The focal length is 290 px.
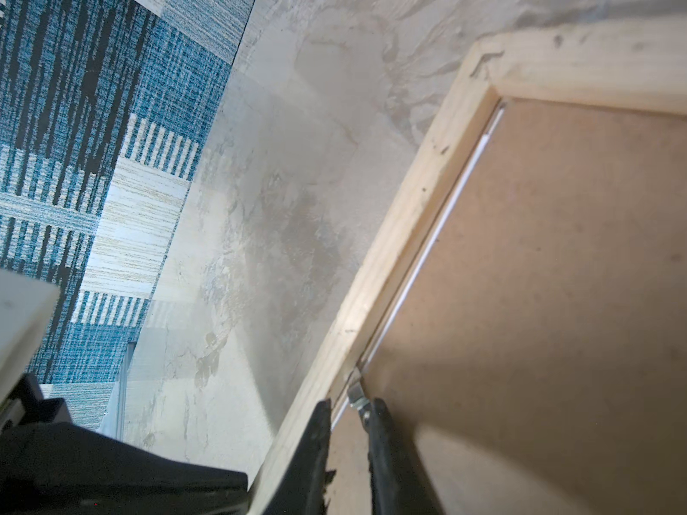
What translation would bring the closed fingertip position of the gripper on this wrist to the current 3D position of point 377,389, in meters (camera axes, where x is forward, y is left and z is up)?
(0.010, -0.011, 0.005)

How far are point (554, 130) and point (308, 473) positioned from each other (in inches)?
4.05

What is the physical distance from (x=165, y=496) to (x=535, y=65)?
0.602 ft

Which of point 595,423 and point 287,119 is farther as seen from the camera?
point 287,119

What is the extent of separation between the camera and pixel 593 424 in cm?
5.9

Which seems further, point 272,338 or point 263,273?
point 263,273

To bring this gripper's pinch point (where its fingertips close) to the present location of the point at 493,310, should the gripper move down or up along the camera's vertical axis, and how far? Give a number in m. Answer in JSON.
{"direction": "up", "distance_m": 0.035}

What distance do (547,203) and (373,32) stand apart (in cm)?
15.3

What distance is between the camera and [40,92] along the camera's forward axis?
16.56 inches

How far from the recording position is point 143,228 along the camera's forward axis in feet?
1.83

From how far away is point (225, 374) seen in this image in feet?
0.76

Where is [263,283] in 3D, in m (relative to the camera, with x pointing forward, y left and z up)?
(0.213, 0.058, -0.017)

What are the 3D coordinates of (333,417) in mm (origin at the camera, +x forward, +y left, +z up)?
(115, 4, -59)

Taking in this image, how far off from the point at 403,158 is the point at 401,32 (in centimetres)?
7.2

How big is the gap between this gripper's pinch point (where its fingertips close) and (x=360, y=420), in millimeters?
14

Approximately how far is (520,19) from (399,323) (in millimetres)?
113

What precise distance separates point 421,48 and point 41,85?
559mm

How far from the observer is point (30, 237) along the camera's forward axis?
488 millimetres

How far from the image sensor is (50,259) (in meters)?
0.51

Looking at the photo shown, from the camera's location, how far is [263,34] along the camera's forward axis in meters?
0.35

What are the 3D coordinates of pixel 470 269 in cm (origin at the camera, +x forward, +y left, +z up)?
(8.8, -3.9, -0.3)

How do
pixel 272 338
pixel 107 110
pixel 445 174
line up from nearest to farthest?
pixel 445 174, pixel 272 338, pixel 107 110

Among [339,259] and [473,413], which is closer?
[473,413]

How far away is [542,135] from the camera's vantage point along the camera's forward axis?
0.262 ft

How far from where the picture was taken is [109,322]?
0.61 metres

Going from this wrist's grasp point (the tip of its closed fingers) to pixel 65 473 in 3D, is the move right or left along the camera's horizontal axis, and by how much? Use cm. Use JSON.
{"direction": "left", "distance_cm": 9.8}

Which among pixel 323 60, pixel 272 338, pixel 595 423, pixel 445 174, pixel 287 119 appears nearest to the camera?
pixel 595 423
